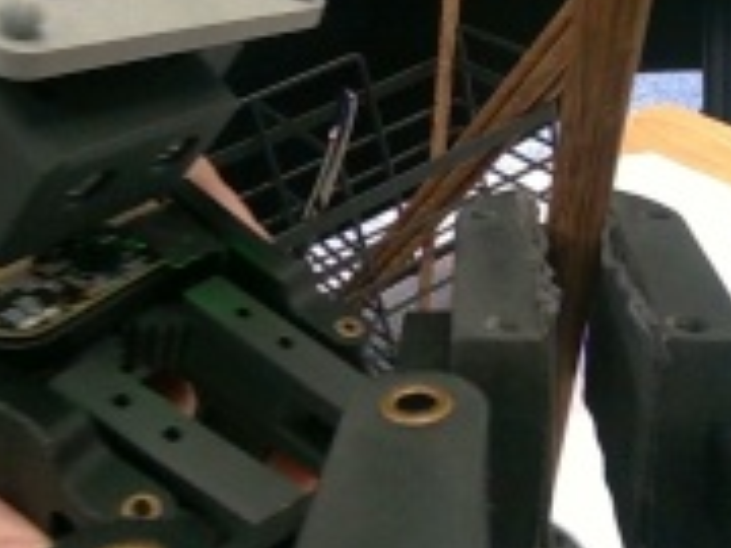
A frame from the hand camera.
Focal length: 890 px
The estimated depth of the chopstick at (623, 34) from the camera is 3.1 in.
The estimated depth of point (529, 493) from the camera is 3.2 in.
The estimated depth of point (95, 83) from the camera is 5.8 in.
